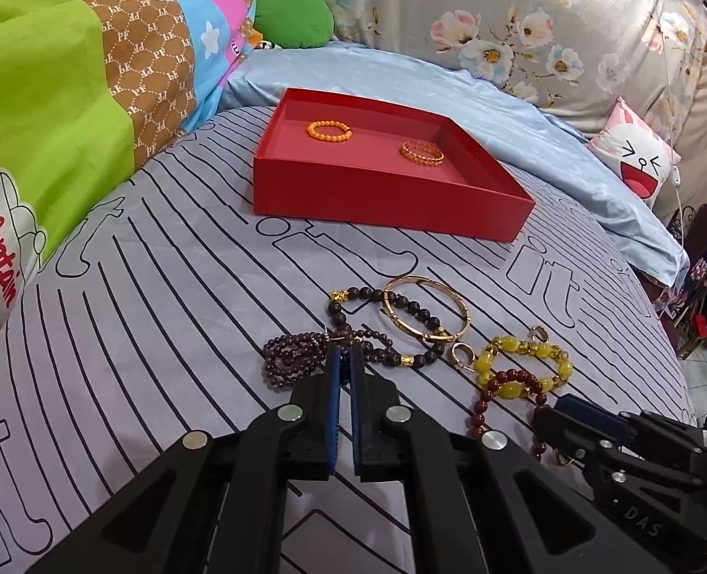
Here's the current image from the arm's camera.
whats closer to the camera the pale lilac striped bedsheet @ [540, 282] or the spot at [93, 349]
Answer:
The spot at [93, 349].
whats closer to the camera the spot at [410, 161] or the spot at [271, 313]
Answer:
The spot at [271, 313].
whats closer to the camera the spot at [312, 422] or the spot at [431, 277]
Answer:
The spot at [312, 422].
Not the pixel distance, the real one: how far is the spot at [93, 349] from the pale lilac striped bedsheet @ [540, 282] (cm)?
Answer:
33.1 centimetres.
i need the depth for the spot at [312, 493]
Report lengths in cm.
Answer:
11.1 centimetres.
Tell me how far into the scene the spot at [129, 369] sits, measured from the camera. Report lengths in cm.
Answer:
12.4 centimetres.
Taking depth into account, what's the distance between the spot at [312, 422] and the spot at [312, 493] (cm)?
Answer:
6.1 centimetres.
